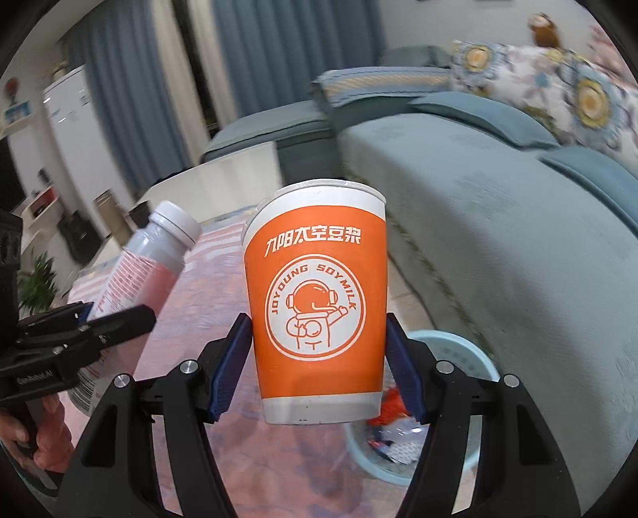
Prompt: How wide must the gripper open to fit around the orange cup @ 315,259 (centimetres)? Answer in JSON.
Response: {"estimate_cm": 6.3}

Prompt: Report the point-to-point distance between the light blue bin @ 446,346 and the orange cup @ 315,259. Give it in centimetres. Answer in JSON.
Response: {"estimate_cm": 39.7}

